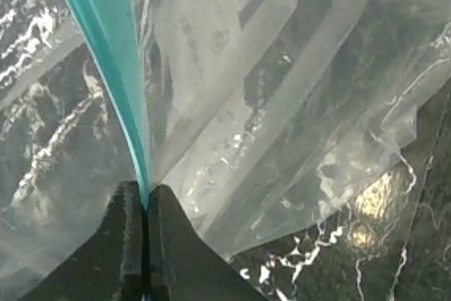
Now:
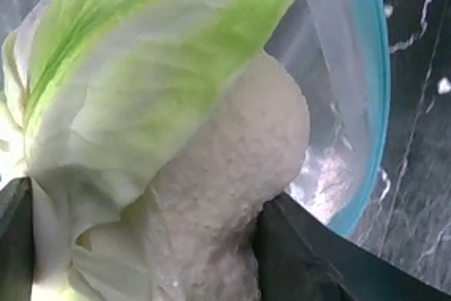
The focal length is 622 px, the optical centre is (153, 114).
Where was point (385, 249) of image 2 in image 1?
[411, 240]
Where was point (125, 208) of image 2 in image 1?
hidden
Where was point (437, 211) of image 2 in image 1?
out of view
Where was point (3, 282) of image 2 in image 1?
on the gripper
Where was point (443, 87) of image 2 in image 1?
out of view
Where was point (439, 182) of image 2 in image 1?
out of view
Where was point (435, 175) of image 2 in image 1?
out of view
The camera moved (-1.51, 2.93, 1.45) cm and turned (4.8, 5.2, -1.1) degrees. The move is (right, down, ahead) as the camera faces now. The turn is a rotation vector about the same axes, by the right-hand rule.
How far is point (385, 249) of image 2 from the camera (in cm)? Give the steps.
In image 1: (411, 240)
Lens distortion: small
Corrected for the turn = (411, 240) rotated by (-4.8, -5.2, 1.1) degrees = (349, 295)
Shift in y = 295 − 249 = 46 px
Pixels from centre = 295 − 114 = 181 px
Depth = (focal length × move down − pixels from centre × move ahead) ÷ shift = (622 × 2.93 − 181 × 1.45) ÷ 46 = (1822.46 − 262.45) ÷ 46 = 1560.01 ÷ 46 = 33.9 cm
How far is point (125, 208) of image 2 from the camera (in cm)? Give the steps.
In image 1: hidden, so can't triangulate
Depth by eye ≈ 12.4 cm
